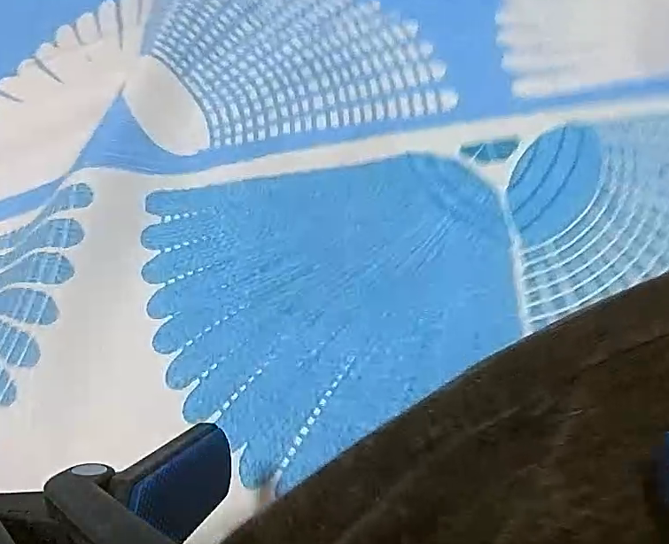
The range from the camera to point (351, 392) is 0.199 m.
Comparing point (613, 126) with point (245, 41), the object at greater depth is point (245, 41).
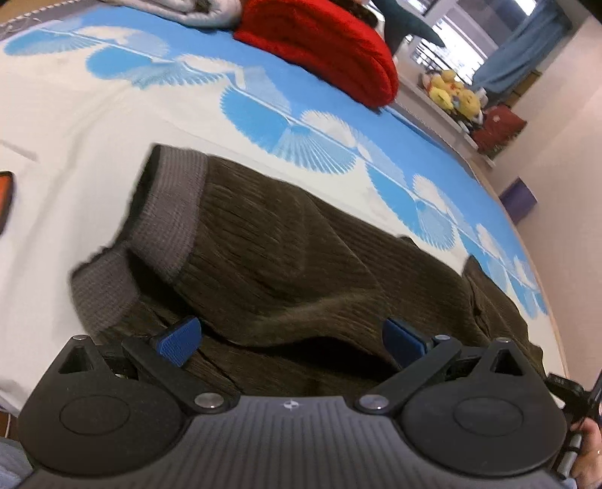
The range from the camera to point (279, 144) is 0.407 m.
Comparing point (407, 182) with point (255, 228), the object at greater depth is point (407, 182).
